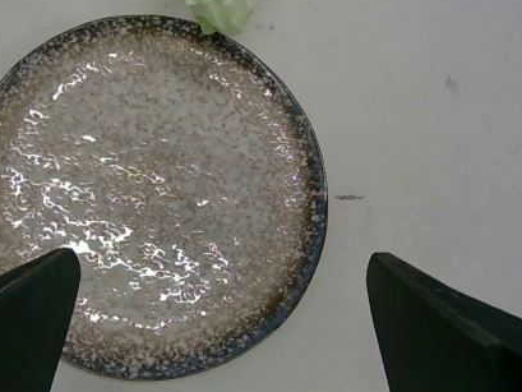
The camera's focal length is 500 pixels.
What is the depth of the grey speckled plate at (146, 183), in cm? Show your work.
Actual size ≈ 27.2 cm
Edge pixels: (14, 67), (280, 324)
Apparent size = √((280 − 14)² + (324 − 67)²) = 370 px
Depth = focal length × actual size / apparent size = 500 × 27.2 / 370 = 36.8 cm
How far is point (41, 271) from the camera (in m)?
0.125
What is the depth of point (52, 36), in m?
0.392
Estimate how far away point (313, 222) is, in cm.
40.4
